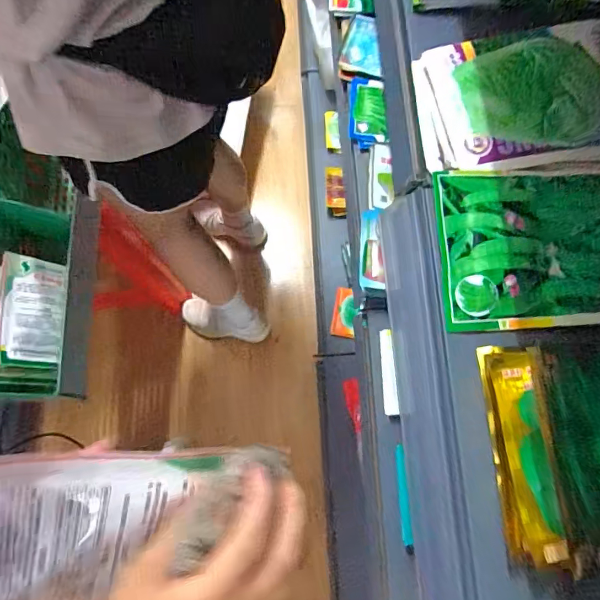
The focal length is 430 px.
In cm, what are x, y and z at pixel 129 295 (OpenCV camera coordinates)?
(-44.9, -1.0, 117.2)

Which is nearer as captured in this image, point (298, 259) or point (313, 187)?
point (313, 187)

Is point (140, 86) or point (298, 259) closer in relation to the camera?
point (140, 86)

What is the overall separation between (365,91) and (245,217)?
1.771 feet

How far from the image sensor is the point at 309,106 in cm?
138.8

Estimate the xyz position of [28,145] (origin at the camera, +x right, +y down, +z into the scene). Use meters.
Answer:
(-0.305, -0.173, 0.509)

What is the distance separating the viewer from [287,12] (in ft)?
5.475

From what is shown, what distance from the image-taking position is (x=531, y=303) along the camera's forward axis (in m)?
0.319

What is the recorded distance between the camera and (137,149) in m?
0.534

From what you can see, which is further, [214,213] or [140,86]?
[214,213]

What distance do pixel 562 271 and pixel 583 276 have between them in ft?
0.054

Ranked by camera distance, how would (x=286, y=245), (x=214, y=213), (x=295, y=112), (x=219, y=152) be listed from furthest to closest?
(x=286, y=245) → (x=295, y=112) → (x=214, y=213) → (x=219, y=152)

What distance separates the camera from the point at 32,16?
1.201 ft

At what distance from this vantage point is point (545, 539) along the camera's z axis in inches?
10.02

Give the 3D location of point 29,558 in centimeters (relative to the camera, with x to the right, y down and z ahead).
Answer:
(-14.1, 13.5, 22.9)

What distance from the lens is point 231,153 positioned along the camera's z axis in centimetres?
111.5

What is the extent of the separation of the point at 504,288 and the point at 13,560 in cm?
34.6

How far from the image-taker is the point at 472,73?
36.5 centimetres

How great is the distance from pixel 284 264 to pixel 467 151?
1.610 meters

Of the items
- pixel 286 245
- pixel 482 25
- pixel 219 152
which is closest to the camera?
pixel 482 25

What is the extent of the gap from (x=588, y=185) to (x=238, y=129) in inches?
33.71

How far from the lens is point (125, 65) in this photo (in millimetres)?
440

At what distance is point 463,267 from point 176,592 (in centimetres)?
27.7
